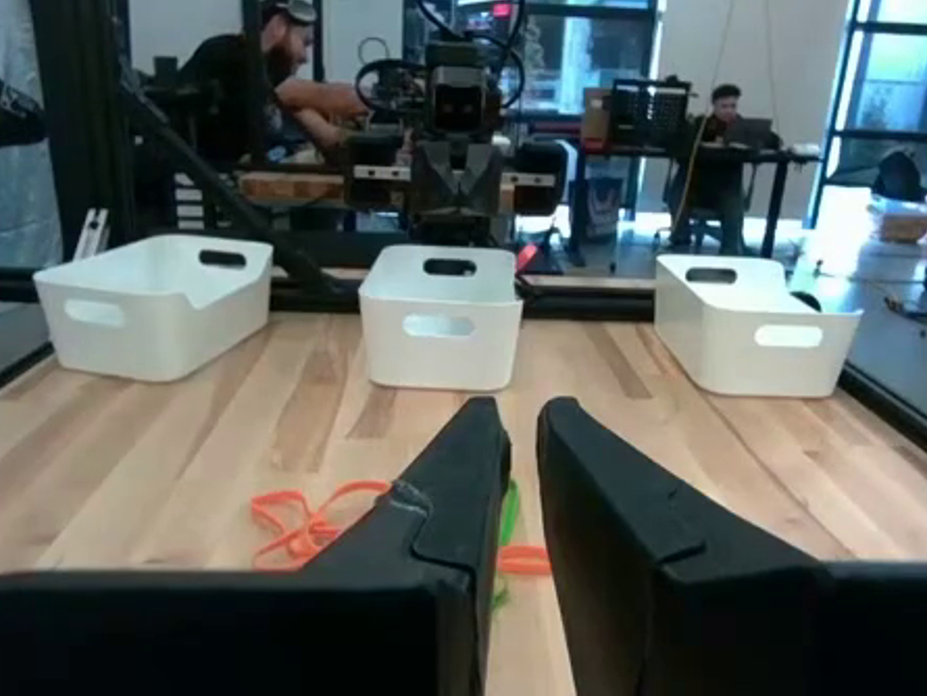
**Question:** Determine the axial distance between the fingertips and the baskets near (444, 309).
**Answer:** The baskets near (444, 309) are 414 mm ahead.

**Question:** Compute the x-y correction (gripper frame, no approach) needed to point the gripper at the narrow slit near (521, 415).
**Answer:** Shift 32 mm to the right and 204 mm down.

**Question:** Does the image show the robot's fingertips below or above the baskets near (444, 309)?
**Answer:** The robot's fingertips appear below the baskets near (444, 309) in the image.

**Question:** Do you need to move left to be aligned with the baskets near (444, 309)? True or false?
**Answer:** true

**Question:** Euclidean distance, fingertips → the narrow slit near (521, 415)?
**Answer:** About 438 mm.

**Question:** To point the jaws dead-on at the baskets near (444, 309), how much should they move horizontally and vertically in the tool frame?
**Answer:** The alignment correction needed for the baskets near (444, 309) in the gripper frame is 29 mm to the left and 125 mm down.

